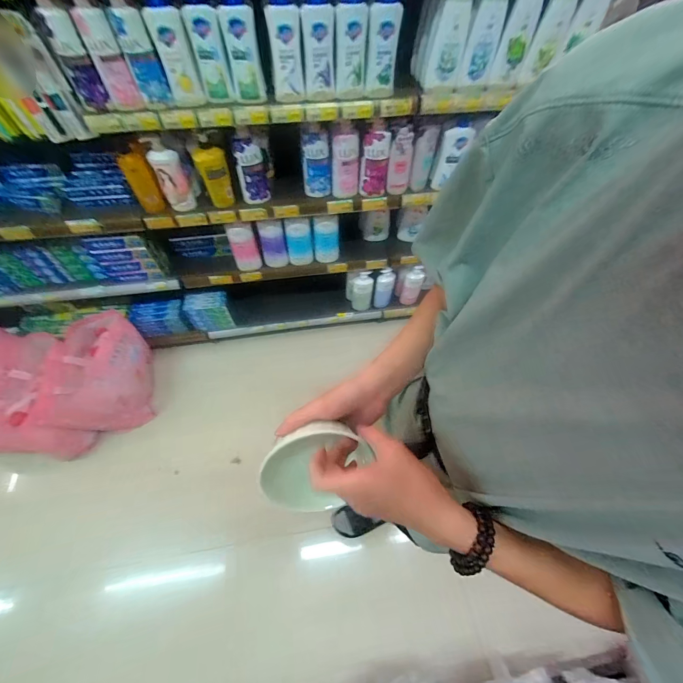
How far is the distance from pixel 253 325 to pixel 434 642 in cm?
146.4

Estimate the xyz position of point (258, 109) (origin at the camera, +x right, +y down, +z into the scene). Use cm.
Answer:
(-22.5, -62.7, 84.8)

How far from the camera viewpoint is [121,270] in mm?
1264

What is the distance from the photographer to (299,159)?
1.043m

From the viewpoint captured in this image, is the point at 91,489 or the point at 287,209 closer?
the point at 287,209

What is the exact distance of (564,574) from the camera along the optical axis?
28.7 centimetres

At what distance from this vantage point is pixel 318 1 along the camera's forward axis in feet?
2.305

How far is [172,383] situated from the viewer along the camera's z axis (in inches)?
59.05

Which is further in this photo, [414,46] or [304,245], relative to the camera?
[304,245]

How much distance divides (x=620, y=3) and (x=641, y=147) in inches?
43.98

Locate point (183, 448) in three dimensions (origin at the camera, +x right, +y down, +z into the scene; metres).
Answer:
(-0.724, 0.494, 1.442)

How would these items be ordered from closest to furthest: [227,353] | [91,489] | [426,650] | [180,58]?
1. [180,58]
2. [426,650]
3. [91,489]
4. [227,353]

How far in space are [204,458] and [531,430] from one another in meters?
1.535

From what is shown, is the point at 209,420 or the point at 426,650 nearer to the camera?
the point at 426,650

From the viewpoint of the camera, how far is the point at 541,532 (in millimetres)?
271

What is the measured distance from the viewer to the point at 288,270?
54.35 inches

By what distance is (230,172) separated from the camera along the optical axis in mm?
1002

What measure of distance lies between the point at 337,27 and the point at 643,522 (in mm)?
1039

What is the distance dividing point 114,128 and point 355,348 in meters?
1.312

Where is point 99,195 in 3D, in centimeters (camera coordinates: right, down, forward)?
(-81.9, -49.3, 106.1)

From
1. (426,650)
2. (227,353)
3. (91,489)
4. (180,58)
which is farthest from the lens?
(227,353)

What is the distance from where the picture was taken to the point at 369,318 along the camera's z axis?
1672mm

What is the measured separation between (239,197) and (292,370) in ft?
3.078
